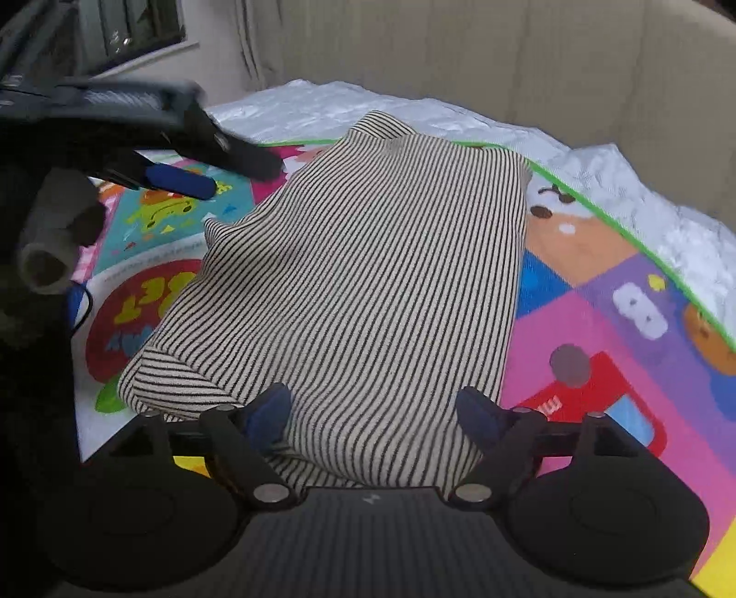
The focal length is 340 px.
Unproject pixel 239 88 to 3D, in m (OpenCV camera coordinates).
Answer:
(-0.658, -1.116, 1.373)

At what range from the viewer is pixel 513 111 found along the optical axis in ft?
1.548

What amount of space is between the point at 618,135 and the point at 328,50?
0.676 m

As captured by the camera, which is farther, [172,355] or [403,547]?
[172,355]

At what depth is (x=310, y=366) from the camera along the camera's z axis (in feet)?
0.548

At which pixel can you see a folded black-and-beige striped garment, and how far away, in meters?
(359,276), 0.206 meters

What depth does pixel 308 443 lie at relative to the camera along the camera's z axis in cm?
13.7

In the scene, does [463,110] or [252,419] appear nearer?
[252,419]

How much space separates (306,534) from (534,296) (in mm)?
218

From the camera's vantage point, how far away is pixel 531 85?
421mm

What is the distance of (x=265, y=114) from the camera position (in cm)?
56.6

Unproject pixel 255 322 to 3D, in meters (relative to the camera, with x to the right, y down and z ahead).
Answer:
(-0.064, 0.006, 0.184)

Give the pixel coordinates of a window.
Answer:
(133,27)

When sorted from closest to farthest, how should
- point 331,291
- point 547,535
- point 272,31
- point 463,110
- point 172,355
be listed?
point 547,535
point 172,355
point 331,291
point 463,110
point 272,31

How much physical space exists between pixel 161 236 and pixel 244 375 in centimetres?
21.3

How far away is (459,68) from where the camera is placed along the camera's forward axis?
1.607 ft

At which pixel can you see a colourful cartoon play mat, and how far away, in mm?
[597,321], 197 mm

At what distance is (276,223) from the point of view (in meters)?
0.233

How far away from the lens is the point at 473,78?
485 millimetres

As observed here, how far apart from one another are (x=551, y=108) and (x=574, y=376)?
464 mm
